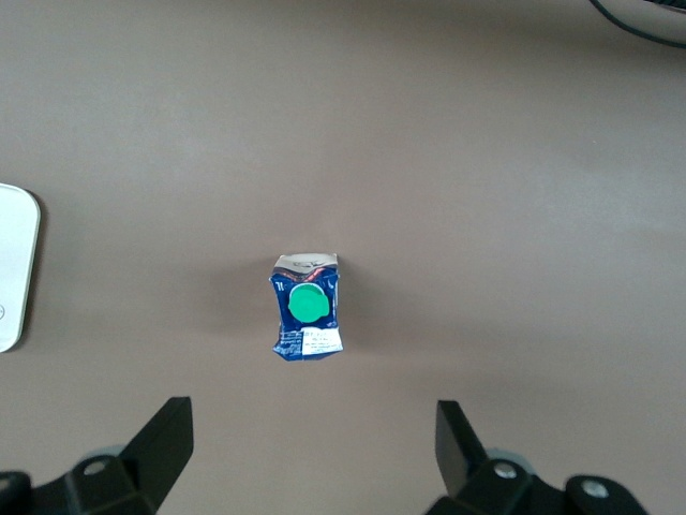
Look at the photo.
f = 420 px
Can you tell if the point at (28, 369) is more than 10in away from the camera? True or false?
True.
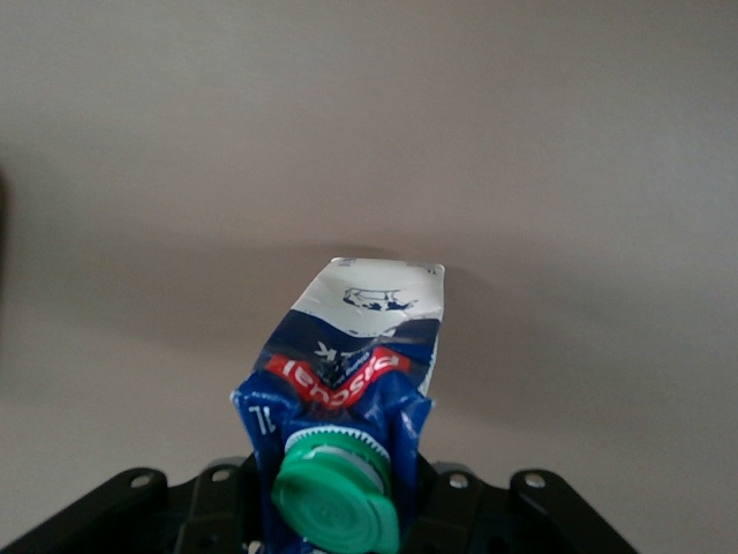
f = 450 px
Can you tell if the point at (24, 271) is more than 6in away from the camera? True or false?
True.
